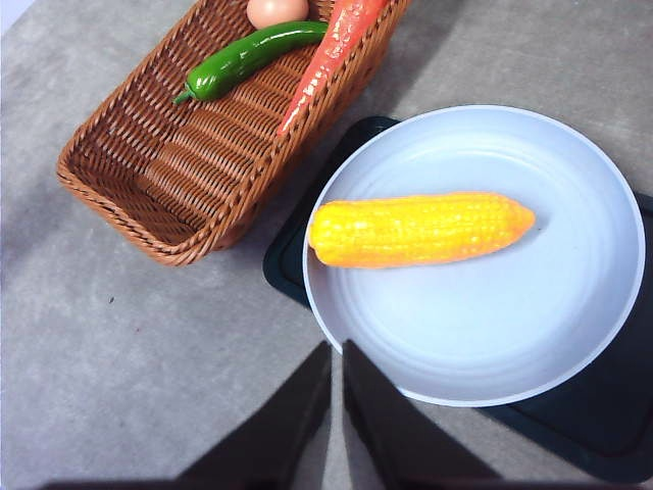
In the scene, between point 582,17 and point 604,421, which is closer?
point 604,421

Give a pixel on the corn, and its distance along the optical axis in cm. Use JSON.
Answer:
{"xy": [420, 228], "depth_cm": 27.4}

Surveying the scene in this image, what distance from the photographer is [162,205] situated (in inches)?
15.42

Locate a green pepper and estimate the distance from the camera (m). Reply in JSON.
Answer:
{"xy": [249, 56], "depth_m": 0.405}

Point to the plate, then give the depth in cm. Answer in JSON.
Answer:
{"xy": [571, 337], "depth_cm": 25.3}

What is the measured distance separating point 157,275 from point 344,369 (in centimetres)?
31.3

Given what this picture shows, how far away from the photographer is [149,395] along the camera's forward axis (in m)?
0.333

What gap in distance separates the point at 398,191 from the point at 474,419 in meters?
0.159

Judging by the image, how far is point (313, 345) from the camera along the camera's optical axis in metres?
0.313

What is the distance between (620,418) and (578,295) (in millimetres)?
67

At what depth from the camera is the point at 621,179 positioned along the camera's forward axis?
266 mm

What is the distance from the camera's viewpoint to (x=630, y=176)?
30.1cm

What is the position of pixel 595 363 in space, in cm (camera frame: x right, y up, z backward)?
(14.4, -6.7, -25.6)

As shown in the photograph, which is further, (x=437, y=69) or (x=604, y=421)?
(x=437, y=69)

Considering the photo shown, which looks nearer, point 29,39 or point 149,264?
point 149,264

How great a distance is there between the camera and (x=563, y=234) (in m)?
0.287

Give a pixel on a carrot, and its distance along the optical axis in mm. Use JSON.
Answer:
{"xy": [331, 56], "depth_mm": 350}

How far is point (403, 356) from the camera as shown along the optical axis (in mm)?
282

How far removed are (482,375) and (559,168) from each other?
0.142 metres

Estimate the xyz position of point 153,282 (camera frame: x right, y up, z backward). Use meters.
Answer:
(-0.148, -0.032, -0.377)

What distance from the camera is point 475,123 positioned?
322 millimetres
